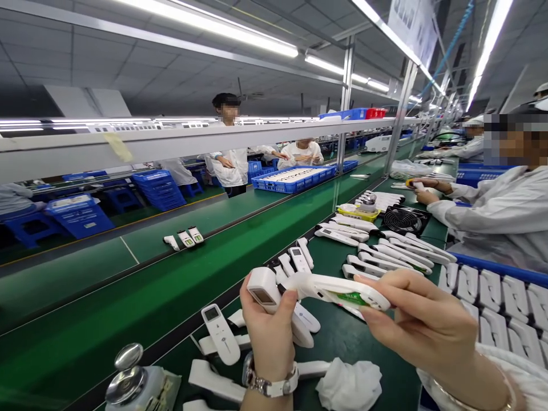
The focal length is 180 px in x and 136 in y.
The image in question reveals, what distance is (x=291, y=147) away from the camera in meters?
1.675

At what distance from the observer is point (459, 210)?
2.204ft

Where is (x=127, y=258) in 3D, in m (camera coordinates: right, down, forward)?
(-0.570, 0.274, 0.660)

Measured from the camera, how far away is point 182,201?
9.792 ft

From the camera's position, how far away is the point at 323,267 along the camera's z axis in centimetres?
52.5

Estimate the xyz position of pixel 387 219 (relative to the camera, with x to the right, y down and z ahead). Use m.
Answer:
(0.421, 0.069, 0.687)

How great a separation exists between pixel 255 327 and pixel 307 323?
0.213 m

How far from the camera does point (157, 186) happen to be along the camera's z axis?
2.757 metres

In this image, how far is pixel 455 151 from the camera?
190.5 cm

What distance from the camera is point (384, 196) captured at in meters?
0.996

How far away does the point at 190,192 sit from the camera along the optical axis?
331.6 cm

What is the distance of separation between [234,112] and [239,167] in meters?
0.622

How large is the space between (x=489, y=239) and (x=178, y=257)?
115.6cm

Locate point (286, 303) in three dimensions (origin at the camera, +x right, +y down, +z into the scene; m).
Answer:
(0.014, 0.160, 0.218)

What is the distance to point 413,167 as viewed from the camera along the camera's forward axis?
1.247 meters
